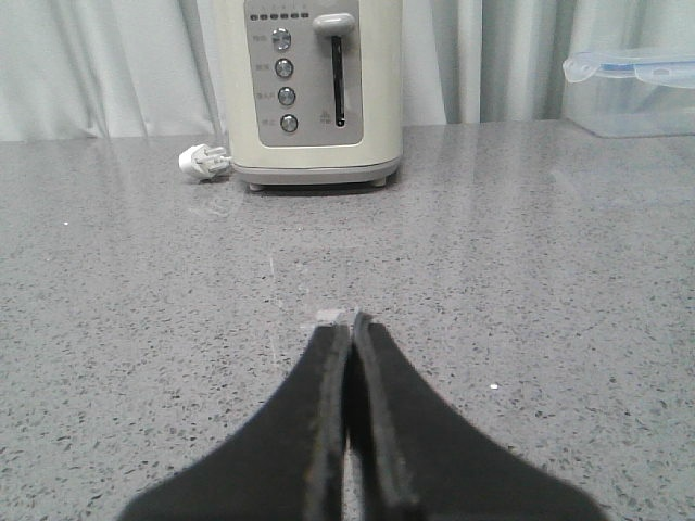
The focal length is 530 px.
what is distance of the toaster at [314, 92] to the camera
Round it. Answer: 41 cm
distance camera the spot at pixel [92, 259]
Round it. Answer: 36 cm
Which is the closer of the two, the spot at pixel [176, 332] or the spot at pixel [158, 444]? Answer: the spot at pixel [158, 444]
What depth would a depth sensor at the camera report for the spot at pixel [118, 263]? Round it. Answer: 35 cm
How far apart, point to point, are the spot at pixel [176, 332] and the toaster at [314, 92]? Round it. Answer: 22 cm
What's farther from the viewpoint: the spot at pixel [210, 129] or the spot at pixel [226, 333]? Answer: the spot at pixel [210, 129]
